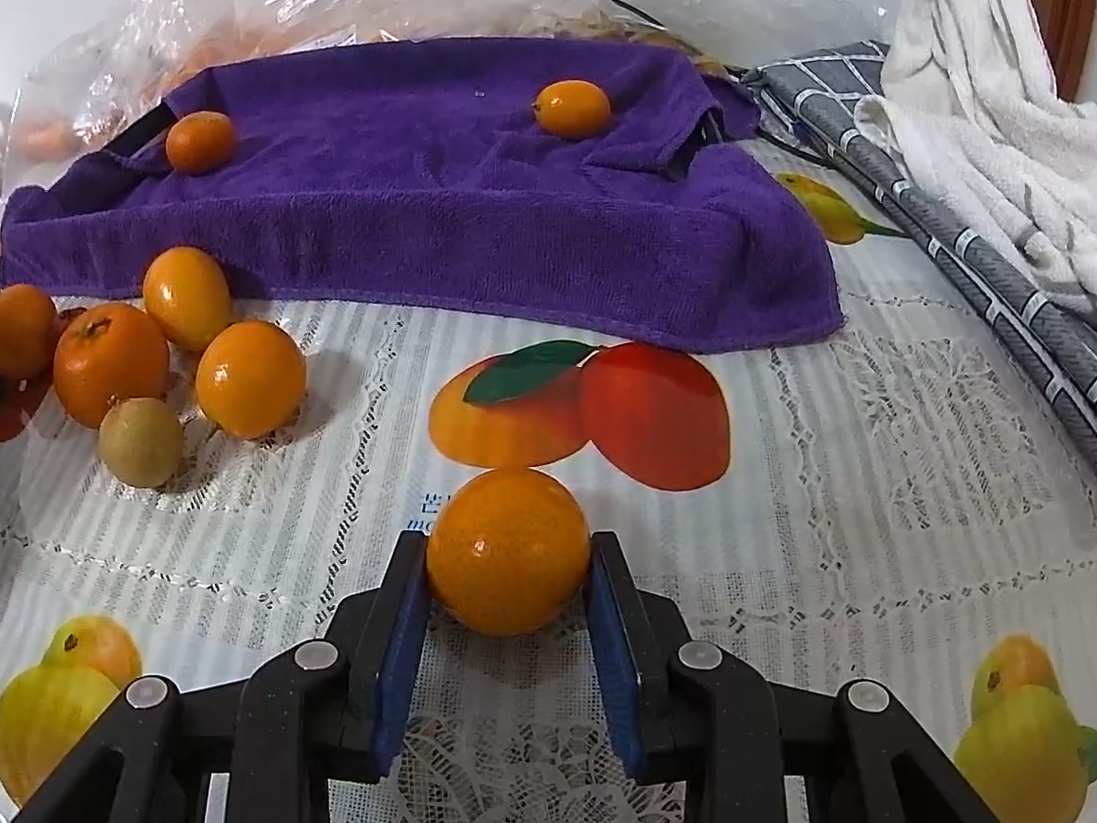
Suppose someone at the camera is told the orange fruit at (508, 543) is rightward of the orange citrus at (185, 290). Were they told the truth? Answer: yes
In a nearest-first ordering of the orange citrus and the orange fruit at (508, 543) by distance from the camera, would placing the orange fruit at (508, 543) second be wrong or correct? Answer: wrong
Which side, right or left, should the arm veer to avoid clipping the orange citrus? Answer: right
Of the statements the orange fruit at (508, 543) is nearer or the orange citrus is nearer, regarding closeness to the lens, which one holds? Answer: the orange fruit is nearer
